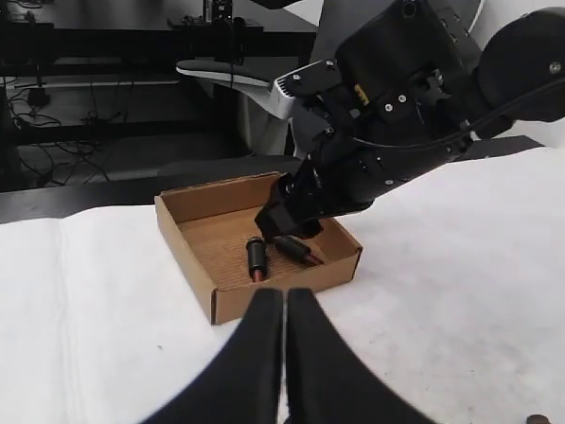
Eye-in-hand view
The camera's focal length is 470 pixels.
The range from the camera to point (215, 341) is 38.0cm.
Point (15, 286) and point (474, 166) sit about 62.2cm from each other.
From the viewpoint of this photo, point (15, 104) is 231.8cm away.
From point (563, 108) to point (518, 33) it is 5.1cm.
Of point (563, 108) and point (474, 166), the one sitting further away is point (474, 166).
The straight-line distance between point (215, 341) and point (20, 109) is 233.4cm.
Seen from the camera, point (20, 109) lies at a depth of 227.4cm.
Along the camera's viewing axis, point (15, 286) is 40.3cm out.
